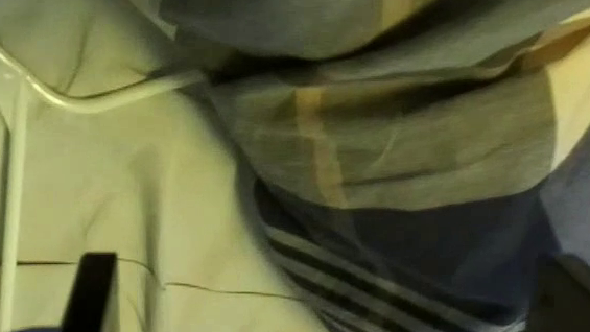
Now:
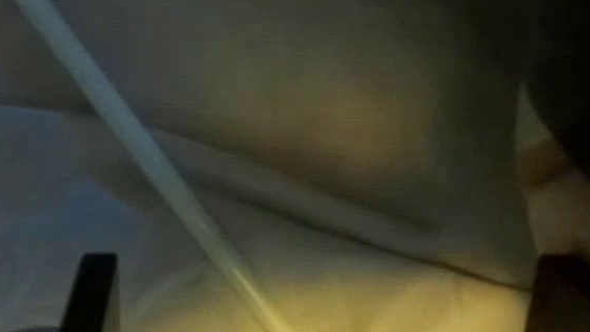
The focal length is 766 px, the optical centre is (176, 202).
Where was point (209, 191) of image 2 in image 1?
out of view
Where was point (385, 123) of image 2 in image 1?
out of view
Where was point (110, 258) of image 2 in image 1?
on the gripper
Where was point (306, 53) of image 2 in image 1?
out of view
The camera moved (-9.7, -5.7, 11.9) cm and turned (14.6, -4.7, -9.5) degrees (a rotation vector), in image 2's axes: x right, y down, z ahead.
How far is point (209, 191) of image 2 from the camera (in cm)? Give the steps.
Same point in image 1: out of view, so can't triangulate
Depth by eye: about 19.4 cm
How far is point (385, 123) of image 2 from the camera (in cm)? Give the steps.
Same point in image 1: out of view, so can't triangulate
Depth by eye: about 18.7 cm
